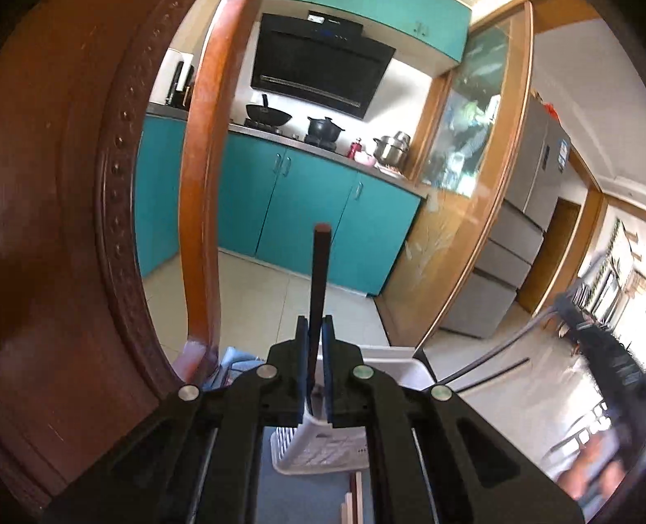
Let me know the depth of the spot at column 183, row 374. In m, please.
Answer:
0.206 m
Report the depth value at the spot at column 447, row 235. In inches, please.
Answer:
42.9 in
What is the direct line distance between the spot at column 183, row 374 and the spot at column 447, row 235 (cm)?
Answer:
116.8 cm
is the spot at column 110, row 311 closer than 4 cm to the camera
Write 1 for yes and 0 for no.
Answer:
0
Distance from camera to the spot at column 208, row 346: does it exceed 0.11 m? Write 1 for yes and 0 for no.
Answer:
1
